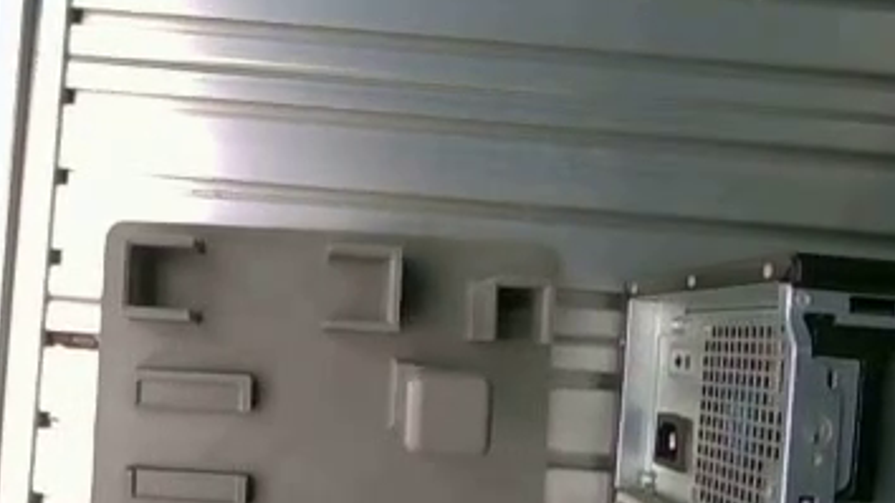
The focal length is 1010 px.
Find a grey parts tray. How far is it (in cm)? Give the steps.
Pixel: (322, 415)
Opposite edges: (97, 434), (544, 456)
Size in the image = √((544 − 97)² + (456 − 434)²) = 448 px
Actual size ≈ 21.5 cm
Distance = focal length × actual size / size in the image = 1010 × 21.5 / 448 = 48.5 cm
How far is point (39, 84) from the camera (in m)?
0.49
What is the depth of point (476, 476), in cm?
48.2
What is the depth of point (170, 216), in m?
0.49
